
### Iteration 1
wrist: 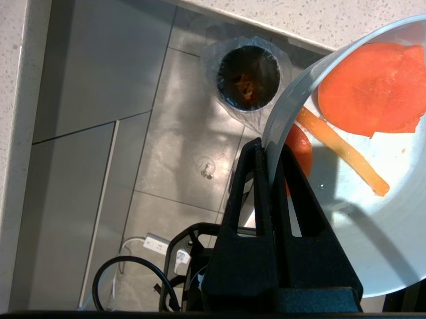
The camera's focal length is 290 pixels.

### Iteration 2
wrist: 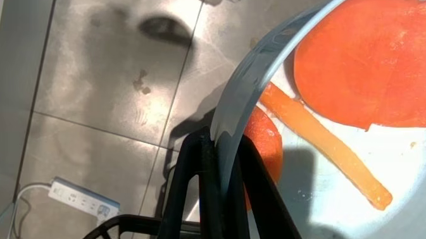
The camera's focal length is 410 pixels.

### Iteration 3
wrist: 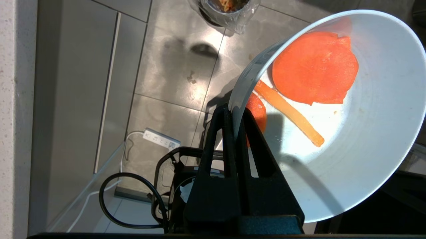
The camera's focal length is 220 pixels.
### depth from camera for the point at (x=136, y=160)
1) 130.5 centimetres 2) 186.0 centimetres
1)

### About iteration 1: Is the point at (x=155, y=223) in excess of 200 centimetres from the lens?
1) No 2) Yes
1)

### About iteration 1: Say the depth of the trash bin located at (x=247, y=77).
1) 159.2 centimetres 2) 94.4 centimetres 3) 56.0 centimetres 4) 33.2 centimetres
2)

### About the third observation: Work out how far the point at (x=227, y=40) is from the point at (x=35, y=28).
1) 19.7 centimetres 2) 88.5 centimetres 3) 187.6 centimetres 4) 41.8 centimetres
2)

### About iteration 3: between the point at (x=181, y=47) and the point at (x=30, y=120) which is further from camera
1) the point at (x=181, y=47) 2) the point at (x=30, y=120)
1)

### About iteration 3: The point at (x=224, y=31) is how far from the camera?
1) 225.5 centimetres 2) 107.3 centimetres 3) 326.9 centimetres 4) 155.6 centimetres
2)

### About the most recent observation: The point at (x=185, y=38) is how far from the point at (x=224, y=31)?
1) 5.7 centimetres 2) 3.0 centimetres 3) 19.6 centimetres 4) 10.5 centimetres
3)

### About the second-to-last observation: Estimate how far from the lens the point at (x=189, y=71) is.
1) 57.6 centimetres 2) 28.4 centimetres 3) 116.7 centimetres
3)

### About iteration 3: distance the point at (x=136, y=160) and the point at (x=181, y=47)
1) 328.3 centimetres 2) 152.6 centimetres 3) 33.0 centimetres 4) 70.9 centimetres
4)

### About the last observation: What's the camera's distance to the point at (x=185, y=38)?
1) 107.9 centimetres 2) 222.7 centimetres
1)

